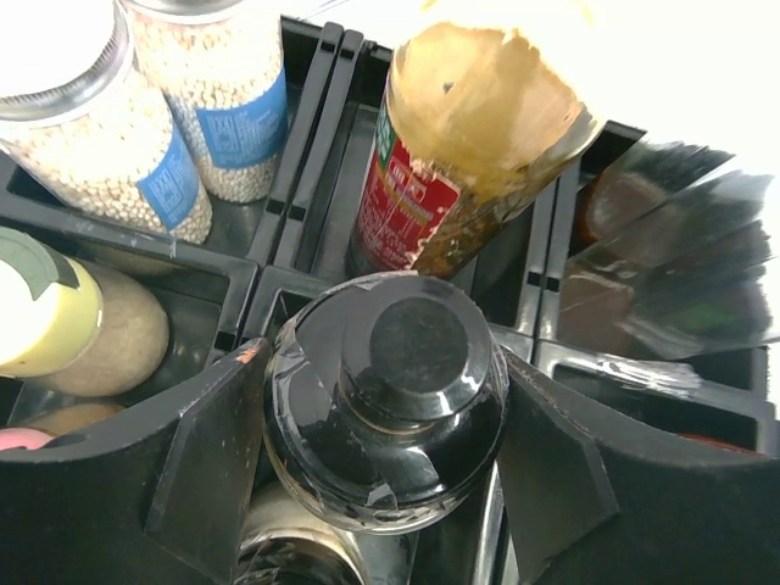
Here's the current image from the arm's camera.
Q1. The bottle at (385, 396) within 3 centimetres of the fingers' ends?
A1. No

